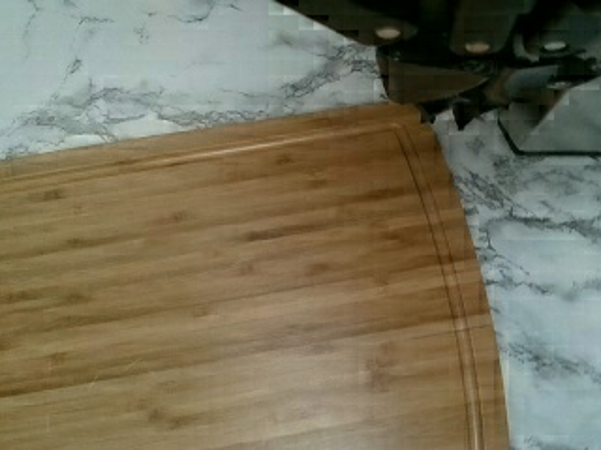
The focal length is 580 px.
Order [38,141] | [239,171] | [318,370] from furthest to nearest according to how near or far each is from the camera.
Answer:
[38,141]
[239,171]
[318,370]

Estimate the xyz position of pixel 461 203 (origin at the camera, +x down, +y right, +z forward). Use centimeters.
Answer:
(-1.5, 11.1, 39.2)

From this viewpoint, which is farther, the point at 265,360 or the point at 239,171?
the point at 239,171

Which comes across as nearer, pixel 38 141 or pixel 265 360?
pixel 265 360

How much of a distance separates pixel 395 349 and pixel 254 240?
0.387ft

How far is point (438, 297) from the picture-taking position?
37.8 centimetres

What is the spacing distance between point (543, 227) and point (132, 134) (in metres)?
0.31

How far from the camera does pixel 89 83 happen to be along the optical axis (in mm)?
451

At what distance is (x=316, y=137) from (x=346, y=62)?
0.07 meters

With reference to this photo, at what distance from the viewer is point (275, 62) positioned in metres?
0.45

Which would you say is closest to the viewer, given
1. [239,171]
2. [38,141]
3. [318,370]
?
[318,370]

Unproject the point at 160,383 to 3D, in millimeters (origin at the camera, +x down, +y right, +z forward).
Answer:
(100, -88, 377)

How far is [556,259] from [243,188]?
22.5 cm

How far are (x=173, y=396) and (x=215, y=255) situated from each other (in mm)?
92

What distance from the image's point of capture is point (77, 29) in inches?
18.25

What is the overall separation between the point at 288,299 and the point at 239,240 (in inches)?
2.04

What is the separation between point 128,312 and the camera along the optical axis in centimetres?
38.9

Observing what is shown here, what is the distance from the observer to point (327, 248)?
0.39m

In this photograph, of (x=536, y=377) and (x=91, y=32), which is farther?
(x=91, y=32)

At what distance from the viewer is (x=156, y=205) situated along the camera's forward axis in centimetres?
40.5

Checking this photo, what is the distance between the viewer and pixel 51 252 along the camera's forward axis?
402 mm

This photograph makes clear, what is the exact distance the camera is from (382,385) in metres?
0.37

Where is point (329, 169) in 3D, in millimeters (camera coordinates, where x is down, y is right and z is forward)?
(-39, 20, 403)
